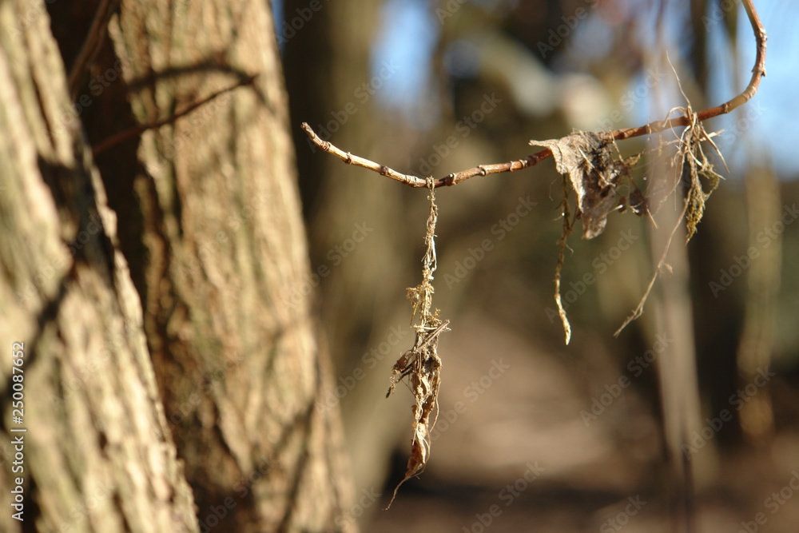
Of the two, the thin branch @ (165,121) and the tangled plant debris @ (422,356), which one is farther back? The thin branch.
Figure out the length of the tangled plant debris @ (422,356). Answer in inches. 6.2in.
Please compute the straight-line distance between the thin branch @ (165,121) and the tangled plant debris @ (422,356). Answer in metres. 0.236m.
